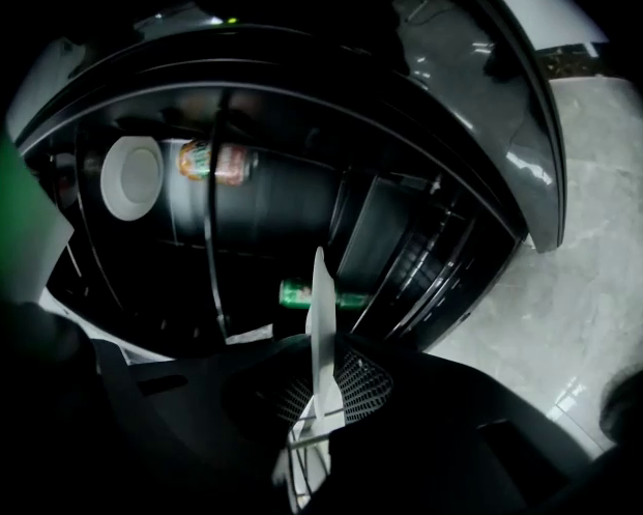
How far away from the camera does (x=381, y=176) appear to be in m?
0.225

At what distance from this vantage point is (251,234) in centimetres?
37.5

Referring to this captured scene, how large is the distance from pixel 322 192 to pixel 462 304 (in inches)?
15.16

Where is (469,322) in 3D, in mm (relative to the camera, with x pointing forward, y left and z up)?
(233, -304, -136)

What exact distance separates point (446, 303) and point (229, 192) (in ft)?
1.721

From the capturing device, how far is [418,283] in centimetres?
32.0

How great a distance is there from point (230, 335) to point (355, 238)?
10.70 inches

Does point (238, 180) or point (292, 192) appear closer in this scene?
point (238, 180)

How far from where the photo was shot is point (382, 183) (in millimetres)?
234

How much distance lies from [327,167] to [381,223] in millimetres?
182

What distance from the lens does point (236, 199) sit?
0.327 meters

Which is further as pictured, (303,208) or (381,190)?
(303,208)

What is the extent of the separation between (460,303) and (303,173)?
425 millimetres

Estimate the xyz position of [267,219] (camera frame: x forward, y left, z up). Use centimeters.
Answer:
(36.5, 13.1, 9.3)

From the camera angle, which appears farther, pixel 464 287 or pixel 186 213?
pixel 186 213

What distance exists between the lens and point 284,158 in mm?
303

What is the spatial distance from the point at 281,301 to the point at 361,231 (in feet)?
0.639

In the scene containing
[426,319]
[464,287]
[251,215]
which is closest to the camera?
[464,287]

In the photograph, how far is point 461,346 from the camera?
240mm

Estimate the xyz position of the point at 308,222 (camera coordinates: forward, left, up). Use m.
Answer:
(0.390, 0.034, 0.089)

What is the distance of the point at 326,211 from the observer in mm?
385

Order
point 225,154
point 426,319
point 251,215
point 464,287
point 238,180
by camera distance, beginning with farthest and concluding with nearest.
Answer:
point 251,215, point 426,319, point 464,287, point 238,180, point 225,154

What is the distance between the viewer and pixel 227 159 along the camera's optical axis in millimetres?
170
